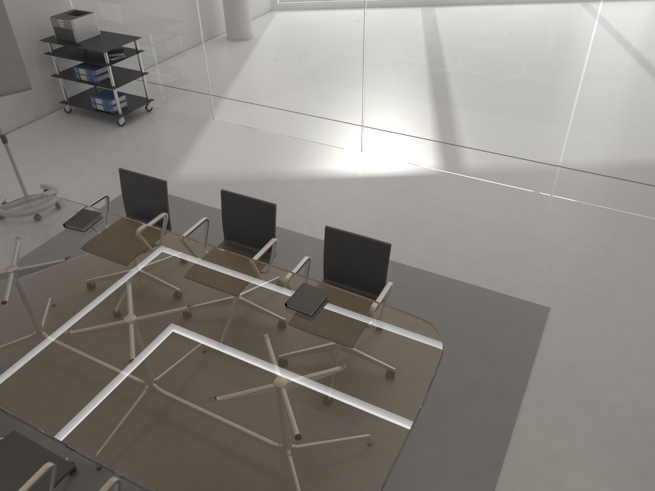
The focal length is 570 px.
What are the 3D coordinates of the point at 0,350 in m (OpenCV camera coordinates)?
(-1.58, 0.50, 2.74)

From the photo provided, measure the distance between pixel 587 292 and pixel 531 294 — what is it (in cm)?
40

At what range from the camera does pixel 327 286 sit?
3072 millimetres

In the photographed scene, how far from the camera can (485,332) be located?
12.3ft

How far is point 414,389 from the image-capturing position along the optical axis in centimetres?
250

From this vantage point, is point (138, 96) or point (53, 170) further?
point (138, 96)

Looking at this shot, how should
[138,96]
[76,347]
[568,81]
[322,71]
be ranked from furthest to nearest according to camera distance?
[138,96]
[322,71]
[568,81]
[76,347]

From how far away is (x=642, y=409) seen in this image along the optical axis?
128 inches

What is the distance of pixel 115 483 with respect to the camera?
89.3 inches

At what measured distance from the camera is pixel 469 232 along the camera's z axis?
468 centimetres

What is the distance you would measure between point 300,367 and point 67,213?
80.6 inches

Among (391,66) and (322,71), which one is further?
(322,71)

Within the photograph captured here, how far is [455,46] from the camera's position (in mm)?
4790

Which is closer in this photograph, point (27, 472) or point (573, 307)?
point (27, 472)

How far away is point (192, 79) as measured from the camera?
635 cm

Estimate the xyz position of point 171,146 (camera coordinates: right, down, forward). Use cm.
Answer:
(-165, -105, 601)

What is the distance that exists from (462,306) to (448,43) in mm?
2292

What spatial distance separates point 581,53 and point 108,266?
375 cm

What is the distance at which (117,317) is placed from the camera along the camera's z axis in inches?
114

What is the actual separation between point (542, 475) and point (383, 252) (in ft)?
4.72

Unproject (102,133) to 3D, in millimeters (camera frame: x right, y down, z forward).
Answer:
(-2492, -1237, 6287)

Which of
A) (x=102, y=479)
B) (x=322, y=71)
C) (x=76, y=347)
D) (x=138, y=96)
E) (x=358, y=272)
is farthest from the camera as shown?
(x=138, y=96)

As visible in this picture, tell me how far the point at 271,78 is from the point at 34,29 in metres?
2.79
